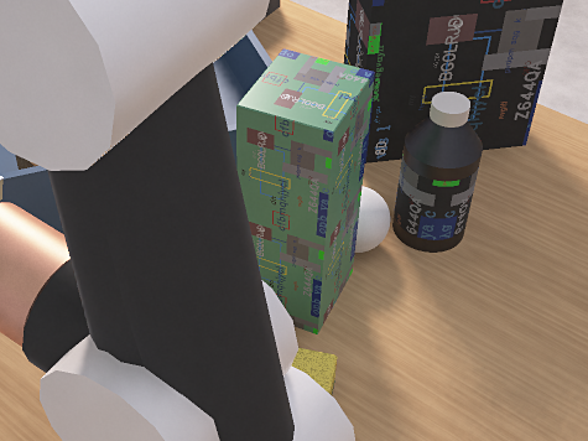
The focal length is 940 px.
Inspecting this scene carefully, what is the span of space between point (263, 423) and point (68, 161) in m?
0.180

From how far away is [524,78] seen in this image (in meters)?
0.873

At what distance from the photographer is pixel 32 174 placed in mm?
763

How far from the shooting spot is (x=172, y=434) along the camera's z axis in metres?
0.416

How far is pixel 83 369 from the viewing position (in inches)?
16.60

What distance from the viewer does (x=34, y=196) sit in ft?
2.555

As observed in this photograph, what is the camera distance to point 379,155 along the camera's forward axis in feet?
2.951

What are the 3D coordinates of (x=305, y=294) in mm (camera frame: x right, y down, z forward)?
(8, 56, 719)

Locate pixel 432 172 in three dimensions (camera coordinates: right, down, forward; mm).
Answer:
(110, -38, 760)

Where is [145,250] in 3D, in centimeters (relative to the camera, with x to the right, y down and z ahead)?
(-6.0, 1.2, 37.4)

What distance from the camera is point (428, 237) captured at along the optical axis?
0.805 m

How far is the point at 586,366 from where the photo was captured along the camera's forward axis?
732 millimetres

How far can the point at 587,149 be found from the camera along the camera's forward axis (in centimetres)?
92.9
